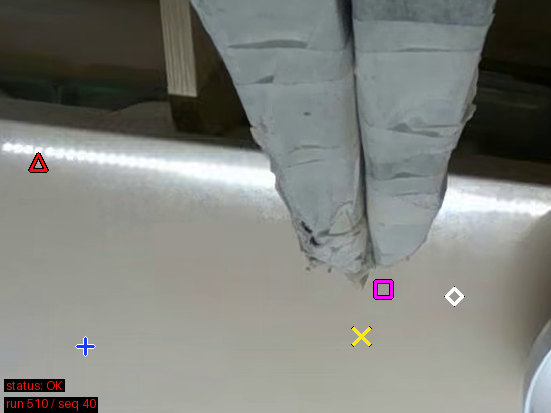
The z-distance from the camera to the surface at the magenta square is 32cm.
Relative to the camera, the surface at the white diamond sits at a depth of 32cm.
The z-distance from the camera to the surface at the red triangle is 35cm.
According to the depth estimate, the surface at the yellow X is 33cm from the camera.
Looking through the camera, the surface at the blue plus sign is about 37cm away.
